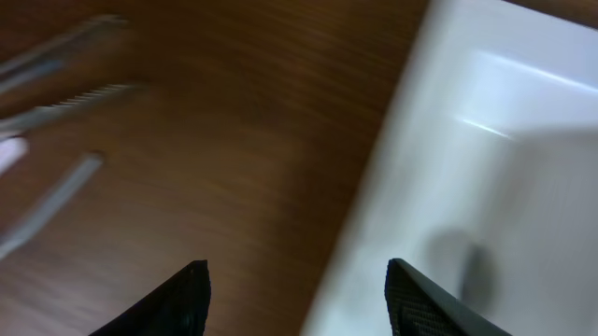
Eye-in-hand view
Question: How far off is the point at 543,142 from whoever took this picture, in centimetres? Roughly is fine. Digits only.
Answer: 14

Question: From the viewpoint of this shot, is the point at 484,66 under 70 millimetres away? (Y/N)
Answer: N

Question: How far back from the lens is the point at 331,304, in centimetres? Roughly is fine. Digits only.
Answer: 16

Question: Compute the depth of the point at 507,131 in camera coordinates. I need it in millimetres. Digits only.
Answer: 151

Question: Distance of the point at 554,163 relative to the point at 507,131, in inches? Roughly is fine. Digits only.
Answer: 1

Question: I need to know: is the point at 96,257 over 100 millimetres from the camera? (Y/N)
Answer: Y

